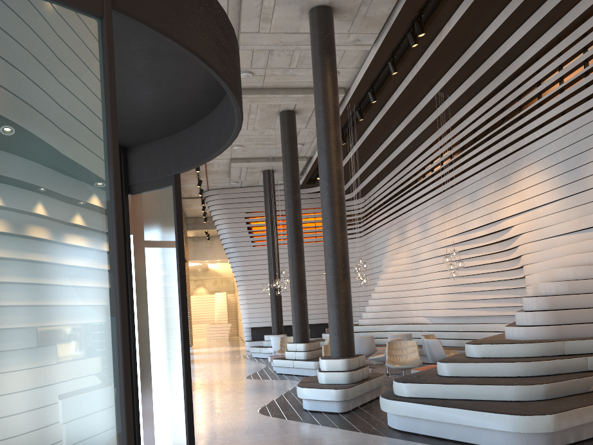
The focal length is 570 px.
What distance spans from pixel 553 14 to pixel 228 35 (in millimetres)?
7341

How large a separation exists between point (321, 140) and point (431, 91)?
166 inches

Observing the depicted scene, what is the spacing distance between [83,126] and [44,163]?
0.18 m

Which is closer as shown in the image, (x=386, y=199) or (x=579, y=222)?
(x=579, y=222)

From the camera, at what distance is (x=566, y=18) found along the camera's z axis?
843 cm

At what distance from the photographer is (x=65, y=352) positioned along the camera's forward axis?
1.56 m

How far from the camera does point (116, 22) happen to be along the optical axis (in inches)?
99.5

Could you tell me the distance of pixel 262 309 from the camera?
21.2 m

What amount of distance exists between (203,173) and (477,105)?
10071mm

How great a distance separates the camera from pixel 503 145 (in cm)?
1035

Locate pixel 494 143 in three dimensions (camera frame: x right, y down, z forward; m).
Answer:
(3.70, -1.45, 10.85)

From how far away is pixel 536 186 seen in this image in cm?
930

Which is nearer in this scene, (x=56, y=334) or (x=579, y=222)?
(x=56, y=334)

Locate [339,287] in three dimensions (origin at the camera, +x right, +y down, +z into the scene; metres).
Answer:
(0.63, 0.96, 8.33)

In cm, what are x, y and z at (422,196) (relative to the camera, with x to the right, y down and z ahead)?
(322, -65, 1465)

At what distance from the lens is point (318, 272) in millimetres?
21010

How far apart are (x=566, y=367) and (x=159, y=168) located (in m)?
4.94

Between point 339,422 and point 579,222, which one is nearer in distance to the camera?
point 339,422

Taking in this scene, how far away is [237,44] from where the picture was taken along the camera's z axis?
285cm

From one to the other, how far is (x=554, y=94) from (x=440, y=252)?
5.13 metres

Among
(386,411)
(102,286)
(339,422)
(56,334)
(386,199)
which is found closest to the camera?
(56,334)

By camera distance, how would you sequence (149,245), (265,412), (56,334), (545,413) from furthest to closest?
1. (265,412)
2. (545,413)
3. (149,245)
4. (56,334)

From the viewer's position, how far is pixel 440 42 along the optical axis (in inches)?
390
